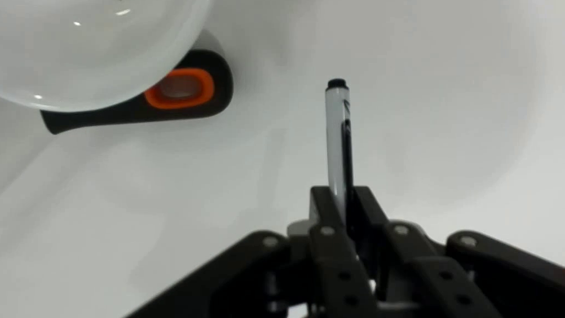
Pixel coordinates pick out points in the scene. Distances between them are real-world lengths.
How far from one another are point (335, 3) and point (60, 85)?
14.6 centimetres

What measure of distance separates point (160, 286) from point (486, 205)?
222 millimetres

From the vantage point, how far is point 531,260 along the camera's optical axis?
113mm

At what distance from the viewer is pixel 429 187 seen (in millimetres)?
255

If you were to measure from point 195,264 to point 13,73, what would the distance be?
0.519 ft

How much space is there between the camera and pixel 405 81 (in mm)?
235

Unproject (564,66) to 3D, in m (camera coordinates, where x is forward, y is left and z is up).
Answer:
(0.232, -0.155, 0.051)

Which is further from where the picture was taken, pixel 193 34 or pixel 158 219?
pixel 158 219

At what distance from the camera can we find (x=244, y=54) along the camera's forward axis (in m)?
0.230

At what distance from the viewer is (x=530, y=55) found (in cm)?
23.0

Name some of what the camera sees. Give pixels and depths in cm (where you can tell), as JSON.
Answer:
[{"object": "slim pen", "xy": [337, 135], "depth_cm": 16.5}, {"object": "white bowl", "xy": [37, 42], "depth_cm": 20.1}, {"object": "white table", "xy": [434, 107], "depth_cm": 24.0}, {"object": "orange ring", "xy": [208, 88]}, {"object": "black handle", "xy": [130, 112], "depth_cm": 22.0}]

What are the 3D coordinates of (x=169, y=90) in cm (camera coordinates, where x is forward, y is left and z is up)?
(22.0, 6.2, 3.8)

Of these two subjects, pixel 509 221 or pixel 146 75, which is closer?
pixel 146 75

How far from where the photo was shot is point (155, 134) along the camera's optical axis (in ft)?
0.801

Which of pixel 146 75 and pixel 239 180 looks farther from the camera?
pixel 239 180

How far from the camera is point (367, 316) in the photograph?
0.082m

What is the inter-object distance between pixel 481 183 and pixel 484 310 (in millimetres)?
186

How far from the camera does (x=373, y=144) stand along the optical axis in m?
0.247
